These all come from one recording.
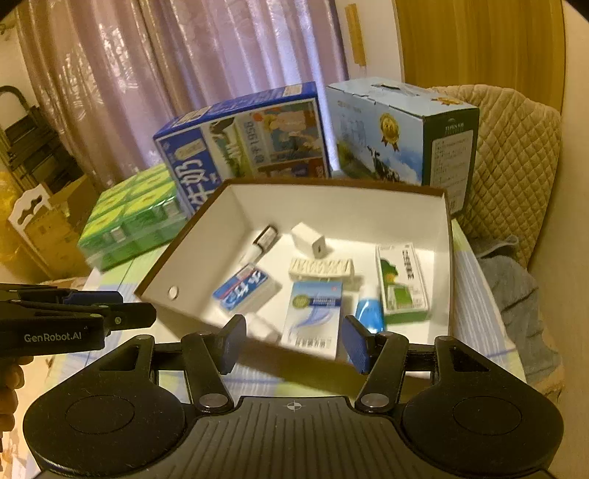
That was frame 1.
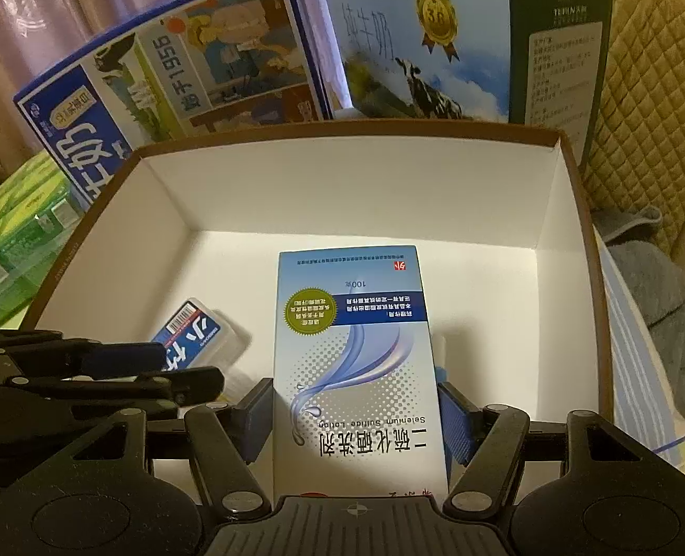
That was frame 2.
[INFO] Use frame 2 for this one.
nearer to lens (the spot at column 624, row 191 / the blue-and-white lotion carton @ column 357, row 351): the blue-and-white lotion carton @ column 357, row 351
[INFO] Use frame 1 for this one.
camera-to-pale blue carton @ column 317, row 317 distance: 31.4 cm
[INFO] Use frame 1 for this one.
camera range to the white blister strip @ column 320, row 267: 36.2 cm
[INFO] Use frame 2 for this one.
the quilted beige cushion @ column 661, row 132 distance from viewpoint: 41.0 cm
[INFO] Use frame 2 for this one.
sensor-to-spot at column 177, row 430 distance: 8.4 cm
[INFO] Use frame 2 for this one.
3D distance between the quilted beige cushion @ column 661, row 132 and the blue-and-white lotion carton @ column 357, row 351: 59.8 cm
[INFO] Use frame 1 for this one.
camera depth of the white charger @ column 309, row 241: 40.4 cm
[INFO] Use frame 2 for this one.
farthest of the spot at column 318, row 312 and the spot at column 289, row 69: the spot at column 289, row 69
